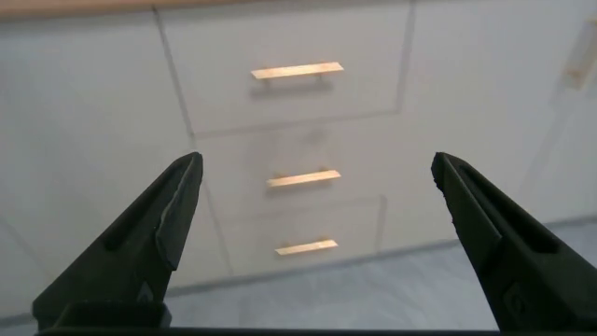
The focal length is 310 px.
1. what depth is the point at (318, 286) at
36.4 in
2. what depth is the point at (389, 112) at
24.6 in
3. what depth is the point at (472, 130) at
27.7 in
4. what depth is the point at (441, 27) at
21.4 in
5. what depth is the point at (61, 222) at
24.0 in
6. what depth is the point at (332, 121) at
23.9 in
